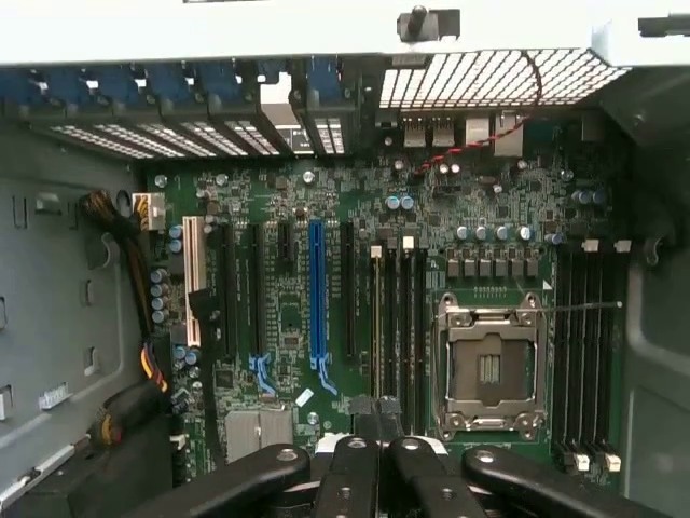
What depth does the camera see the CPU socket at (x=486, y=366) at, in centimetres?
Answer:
The depth is 28.7cm.
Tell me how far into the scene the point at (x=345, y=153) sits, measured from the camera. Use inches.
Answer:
The camera is 10.8in from the point at (x=345, y=153).
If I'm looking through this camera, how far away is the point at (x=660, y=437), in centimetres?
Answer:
I'd estimate 25.7cm.
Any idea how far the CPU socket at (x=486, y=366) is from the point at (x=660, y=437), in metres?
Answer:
It's about 0.108m.
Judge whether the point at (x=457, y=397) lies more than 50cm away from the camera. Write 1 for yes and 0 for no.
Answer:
0
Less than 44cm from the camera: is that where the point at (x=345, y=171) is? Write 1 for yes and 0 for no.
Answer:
1
